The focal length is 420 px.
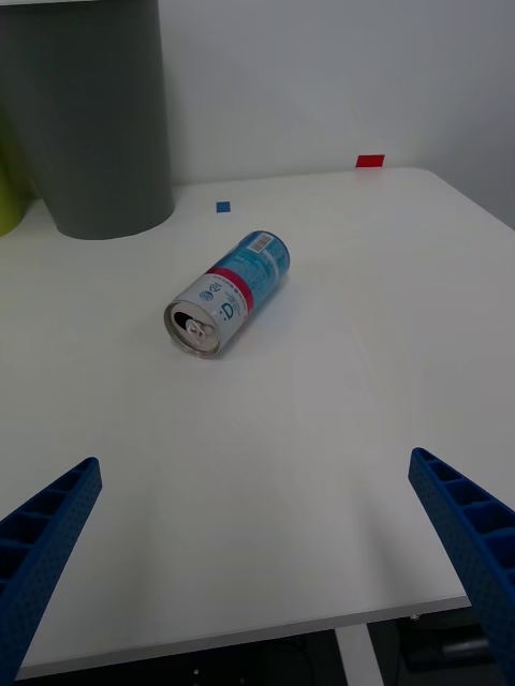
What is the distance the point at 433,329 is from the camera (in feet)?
1.16

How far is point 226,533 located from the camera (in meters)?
0.23

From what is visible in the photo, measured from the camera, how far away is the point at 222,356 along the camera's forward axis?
0.34m

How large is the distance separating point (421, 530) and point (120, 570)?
158 mm

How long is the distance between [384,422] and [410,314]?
0.13m

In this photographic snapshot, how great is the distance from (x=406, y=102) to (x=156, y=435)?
61.3 cm

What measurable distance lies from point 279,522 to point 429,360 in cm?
17.6

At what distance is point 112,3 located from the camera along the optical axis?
1.230ft

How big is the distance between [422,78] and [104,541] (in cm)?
69.6

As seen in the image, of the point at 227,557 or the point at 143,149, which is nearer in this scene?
the point at 227,557

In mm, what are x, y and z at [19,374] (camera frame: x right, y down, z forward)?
(-184, 22, 331)

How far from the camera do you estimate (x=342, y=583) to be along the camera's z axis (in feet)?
0.67

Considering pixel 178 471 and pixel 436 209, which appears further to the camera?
pixel 436 209

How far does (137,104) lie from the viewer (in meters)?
0.45

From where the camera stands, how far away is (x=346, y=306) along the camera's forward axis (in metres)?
0.39

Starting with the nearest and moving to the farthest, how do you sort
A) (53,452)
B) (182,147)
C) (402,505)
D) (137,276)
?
(402,505) → (53,452) → (137,276) → (182,147)

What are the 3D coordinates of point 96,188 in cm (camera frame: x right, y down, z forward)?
(-17.8, -17.9, 47.4)

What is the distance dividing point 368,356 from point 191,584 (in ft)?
0.67

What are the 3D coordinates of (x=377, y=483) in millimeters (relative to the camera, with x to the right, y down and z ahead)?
(72, 80, 244)

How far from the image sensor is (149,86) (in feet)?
1.47

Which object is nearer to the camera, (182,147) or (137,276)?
(137,276)

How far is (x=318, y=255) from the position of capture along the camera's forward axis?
0.46 m

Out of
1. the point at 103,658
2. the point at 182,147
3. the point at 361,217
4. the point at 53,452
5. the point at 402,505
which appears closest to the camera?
the point at 103,658
